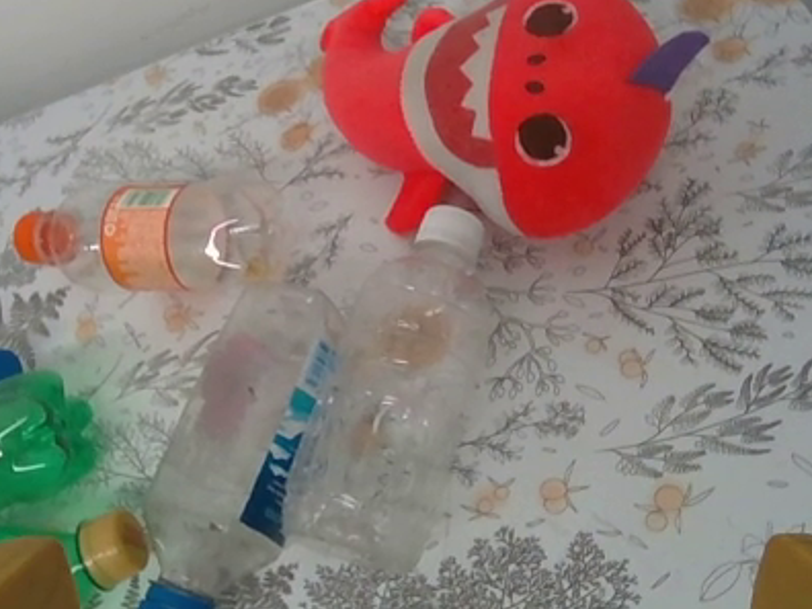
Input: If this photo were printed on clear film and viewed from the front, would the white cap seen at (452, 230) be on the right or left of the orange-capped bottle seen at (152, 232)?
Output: right
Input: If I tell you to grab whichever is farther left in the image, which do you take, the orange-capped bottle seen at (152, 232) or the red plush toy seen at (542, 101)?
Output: the orange-capped bottle
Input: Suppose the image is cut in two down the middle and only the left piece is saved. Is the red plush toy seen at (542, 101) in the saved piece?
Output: no
